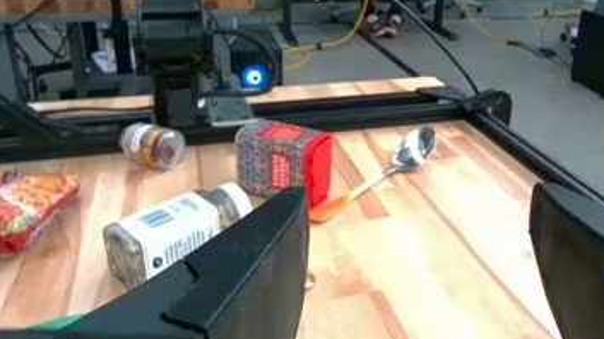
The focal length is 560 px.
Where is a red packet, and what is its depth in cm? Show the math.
Position in the image: (286, 160)
Edge pixels: (237, 153), (331, 171)
Apparent size = √((331 − 237)² + (171 − 153)²) = 96 px
True size ≈ 9.2 cm
Depth = focal length × true size ÷ apparent size = 560 × 9.2 ÷ 96 = 53.7 cm
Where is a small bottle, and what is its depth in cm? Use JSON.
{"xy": [175, 233], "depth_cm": 41.6}
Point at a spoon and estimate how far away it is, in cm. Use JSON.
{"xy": [396, 160], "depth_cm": 61.4}
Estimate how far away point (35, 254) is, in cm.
44.3
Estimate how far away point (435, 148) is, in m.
0.667
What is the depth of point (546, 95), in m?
3.539
